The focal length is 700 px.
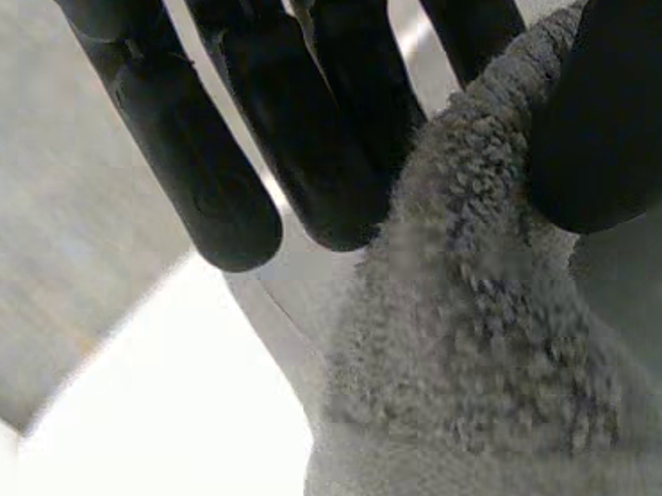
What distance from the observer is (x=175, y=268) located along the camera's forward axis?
60.6 centimetres

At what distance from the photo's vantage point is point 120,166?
0.579 meters

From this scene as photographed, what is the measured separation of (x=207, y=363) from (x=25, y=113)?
29.5cm

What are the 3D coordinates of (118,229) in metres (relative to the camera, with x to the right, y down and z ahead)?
(-0.169, -0.015, 0.591)

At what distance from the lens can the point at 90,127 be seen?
1.862 feet

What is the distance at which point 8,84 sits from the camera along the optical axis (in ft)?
1.797

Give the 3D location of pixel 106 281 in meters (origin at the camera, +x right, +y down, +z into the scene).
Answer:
(-0.182, 0.027, 0.598)

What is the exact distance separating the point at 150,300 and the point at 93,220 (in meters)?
0.078

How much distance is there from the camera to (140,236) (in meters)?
0.596

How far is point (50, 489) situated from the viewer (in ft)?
1.384

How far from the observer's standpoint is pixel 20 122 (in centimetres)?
55.6

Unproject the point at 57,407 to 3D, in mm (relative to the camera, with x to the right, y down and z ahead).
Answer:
(-208, 123, 566)

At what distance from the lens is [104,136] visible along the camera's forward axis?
1.874 ft

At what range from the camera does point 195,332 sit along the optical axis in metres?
0.424
